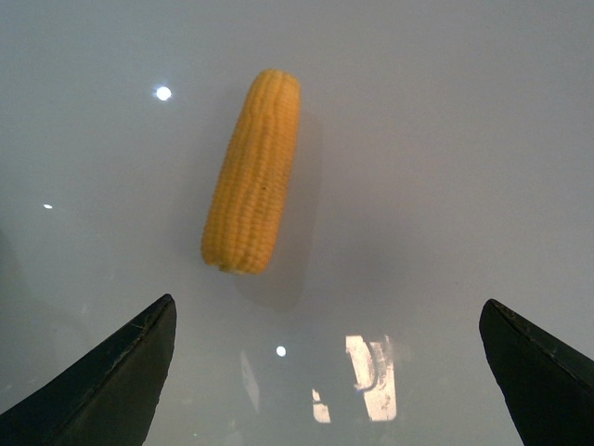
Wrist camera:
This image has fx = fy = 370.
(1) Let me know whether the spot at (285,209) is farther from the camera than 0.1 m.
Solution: Yep.
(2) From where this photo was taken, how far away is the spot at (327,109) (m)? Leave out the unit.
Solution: 0.312
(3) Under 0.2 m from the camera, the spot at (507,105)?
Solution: Nope.
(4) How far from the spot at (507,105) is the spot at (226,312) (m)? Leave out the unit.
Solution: 0.288
